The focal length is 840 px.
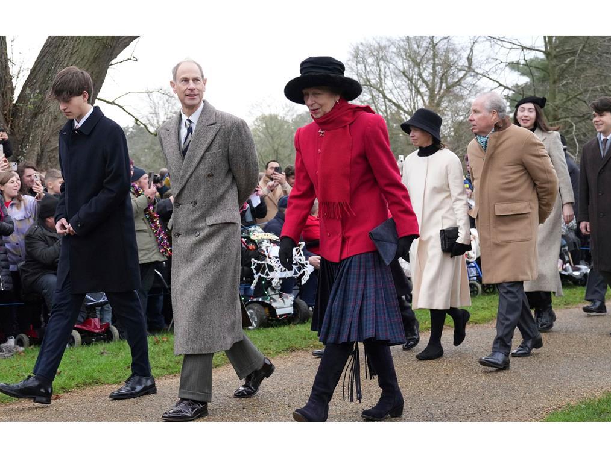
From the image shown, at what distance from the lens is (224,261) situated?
547 cm

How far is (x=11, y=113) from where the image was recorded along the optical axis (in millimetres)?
12478

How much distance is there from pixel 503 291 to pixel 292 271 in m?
3.78

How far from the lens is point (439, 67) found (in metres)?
23.2

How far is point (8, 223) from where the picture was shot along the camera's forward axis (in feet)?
28.6

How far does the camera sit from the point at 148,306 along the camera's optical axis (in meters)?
10.2

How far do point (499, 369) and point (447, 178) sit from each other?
1.72 meters

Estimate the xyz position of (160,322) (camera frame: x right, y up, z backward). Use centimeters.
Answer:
(-175, -113, -1019)

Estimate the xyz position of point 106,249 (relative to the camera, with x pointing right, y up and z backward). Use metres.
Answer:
(-1.41, -0.15, -5.96)

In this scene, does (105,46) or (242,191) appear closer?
(242,191)

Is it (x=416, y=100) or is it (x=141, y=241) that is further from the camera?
(x=416, y=100)

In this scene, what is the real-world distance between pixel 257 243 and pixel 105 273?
4511 mm

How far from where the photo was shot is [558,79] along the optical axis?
23.1m

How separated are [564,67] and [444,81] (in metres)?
3.21

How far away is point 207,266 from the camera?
5.41 meters

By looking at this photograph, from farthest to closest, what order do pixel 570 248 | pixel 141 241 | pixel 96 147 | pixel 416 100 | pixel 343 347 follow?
pixel 416 100
pixel 570 248
pixel 141 241
pixel 96 147
pixel 343 347

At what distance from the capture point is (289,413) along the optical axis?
212 inches

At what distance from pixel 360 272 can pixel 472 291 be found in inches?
340

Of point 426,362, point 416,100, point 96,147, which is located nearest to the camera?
point 96,147

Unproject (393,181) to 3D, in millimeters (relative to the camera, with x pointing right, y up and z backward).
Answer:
(521, 280, -5007)

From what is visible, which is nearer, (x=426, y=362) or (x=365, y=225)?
(x=365, y=225)

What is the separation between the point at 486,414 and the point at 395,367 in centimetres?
174

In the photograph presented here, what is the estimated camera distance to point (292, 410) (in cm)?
552
